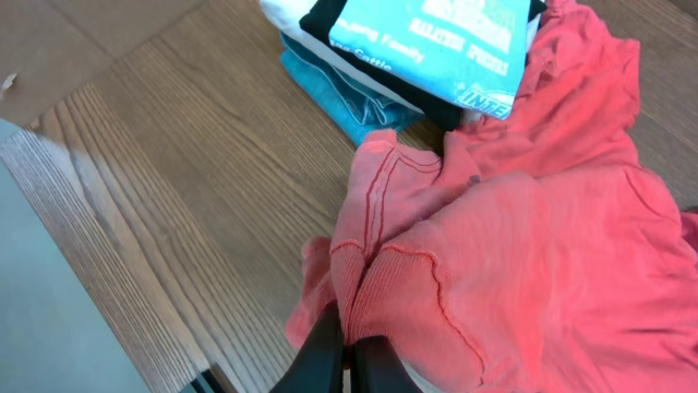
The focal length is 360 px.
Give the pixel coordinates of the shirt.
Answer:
(524, 240)

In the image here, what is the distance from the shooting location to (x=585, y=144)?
0.380 m

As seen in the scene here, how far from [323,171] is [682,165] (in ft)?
1.399

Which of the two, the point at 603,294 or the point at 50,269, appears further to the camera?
the point at 50,269

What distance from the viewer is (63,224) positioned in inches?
16.43

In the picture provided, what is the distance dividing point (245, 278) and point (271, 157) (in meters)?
0.146

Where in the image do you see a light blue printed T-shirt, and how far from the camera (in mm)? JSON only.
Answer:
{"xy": [437, 33], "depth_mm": 300}

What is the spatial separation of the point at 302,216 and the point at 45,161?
1.106 feet

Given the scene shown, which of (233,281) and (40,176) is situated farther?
(40,176)

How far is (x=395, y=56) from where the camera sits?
300 millimetres

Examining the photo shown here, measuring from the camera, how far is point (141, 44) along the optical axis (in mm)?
485

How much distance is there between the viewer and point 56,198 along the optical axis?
0.427m

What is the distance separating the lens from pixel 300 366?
0.062 meters

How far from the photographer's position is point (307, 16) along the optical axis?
350 mm

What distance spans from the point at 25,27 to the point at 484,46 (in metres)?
0.496

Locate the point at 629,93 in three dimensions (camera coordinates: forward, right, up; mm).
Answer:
(401, 320, 119)

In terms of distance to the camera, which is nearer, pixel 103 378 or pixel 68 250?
pixel 68 250

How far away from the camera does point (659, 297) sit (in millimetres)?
343

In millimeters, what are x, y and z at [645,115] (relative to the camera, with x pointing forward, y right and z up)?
(435, 366, 102)
